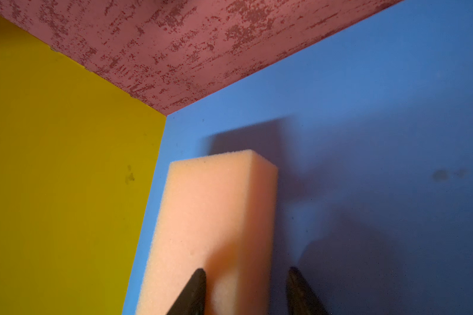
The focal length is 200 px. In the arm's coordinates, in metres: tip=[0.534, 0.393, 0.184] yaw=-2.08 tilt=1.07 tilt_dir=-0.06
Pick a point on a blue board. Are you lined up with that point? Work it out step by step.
Blue board: pixel (392, 101)
Where the gripper would land if lowered vertically: (240, 280)
Gap right in the picture ≈ 0.079 m
Gap up in the picture ≈ 0.073 m
Picture right, in the arm's axes = (cos(yaw), sin(yaw)) = (cos(-2.08), sin(-2.08)) = (-0.487, -0.873)
Picture up, in the arm's axes = (-sin(yaw), cos(yaw)) = (0.873, -0.487)
Move = gap right × picture right + gap up × picture up = 0.079 × (-0.487, -0.873) + 0.073 × (0.873, -0.487) = (0.025, -0.105) m
New position = tip + move = (0.534, 0.393) + (0.025, -0.105) = (0.559, 0.288) m
Distance to move = √(0.025² + (-0.105)²) = 0.108 m
Lined up (within 0.02 m)? 0.108 ≥ 0.02, so no
